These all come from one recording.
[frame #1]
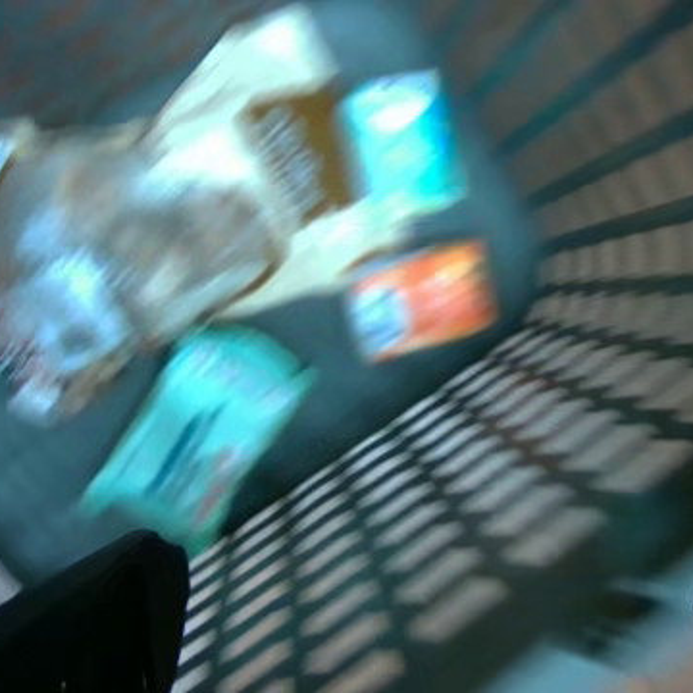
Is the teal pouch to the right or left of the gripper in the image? left
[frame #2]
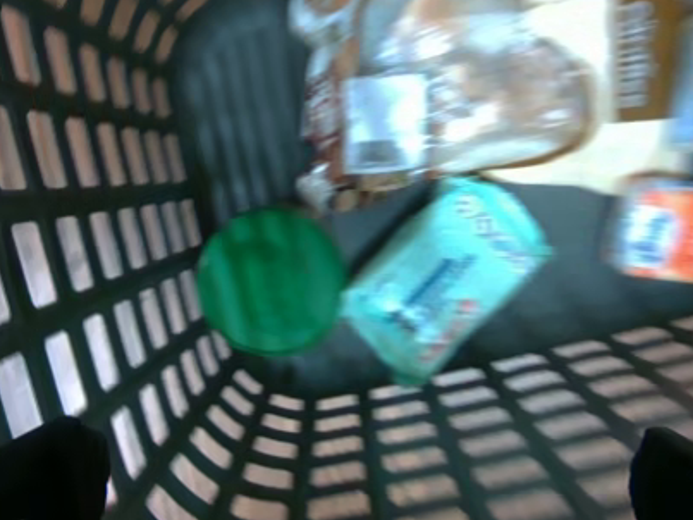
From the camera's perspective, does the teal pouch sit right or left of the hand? right
